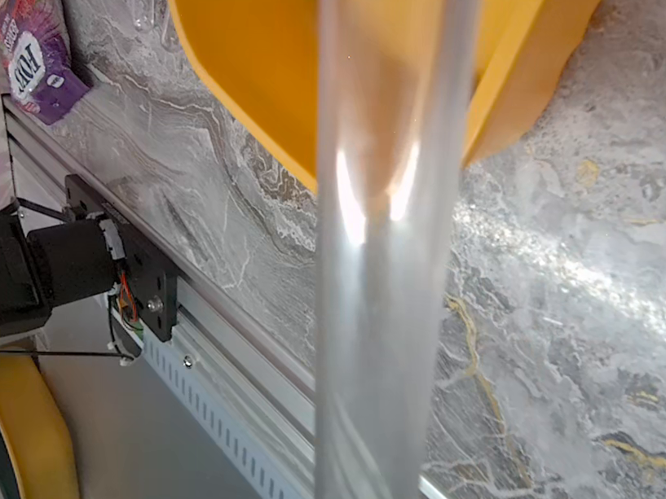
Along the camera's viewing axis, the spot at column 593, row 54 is 0.173m out.
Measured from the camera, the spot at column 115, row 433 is 0.643m away.
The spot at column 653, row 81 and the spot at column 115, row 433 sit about 0.641m from each other.
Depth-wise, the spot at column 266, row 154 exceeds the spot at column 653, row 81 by 0.152m.
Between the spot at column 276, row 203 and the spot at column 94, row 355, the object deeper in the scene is the spot at column 94, row 355.
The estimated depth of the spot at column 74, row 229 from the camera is 0.470m.
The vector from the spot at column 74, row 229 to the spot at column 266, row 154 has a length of 0.240m.
